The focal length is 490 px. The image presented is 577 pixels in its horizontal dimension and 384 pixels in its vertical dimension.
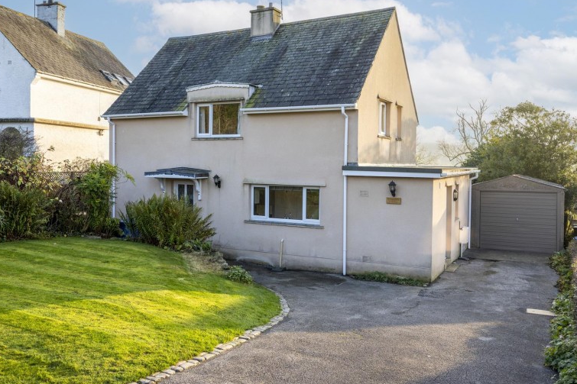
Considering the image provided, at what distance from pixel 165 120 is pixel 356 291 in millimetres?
9687

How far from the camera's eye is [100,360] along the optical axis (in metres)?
6.97

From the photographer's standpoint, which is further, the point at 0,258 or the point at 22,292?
the point at 0,258

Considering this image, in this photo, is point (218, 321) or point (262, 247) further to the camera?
point (262, 247)

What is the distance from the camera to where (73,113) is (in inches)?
1103

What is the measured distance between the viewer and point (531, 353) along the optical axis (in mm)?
8316

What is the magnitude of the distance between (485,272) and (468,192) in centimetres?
464

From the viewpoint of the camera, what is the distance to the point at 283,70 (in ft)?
55.9

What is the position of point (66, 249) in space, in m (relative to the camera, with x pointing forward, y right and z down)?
(14.00, -6.28, 1.62)

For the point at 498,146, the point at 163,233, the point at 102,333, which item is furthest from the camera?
the point at 498,146

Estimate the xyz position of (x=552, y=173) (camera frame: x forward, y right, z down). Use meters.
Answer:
(22.47, 12.22, -0.85)

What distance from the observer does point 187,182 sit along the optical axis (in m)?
17.8

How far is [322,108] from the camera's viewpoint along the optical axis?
14826 millimetres

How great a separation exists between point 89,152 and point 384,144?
60.5ft

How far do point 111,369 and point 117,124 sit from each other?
45.6 ft

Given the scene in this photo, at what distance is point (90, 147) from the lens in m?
28.3

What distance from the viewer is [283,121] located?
622 inches

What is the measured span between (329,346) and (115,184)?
13.2 m

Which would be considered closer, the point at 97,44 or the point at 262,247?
the point at 262,247

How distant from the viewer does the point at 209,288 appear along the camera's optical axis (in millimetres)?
11615

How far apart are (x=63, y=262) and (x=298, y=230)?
266 inches

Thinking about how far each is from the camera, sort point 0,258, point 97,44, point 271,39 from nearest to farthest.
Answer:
point 0,258, point 271,39, point 97,44

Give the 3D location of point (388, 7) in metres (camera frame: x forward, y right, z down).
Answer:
(17.54, 3.61, -6.68)
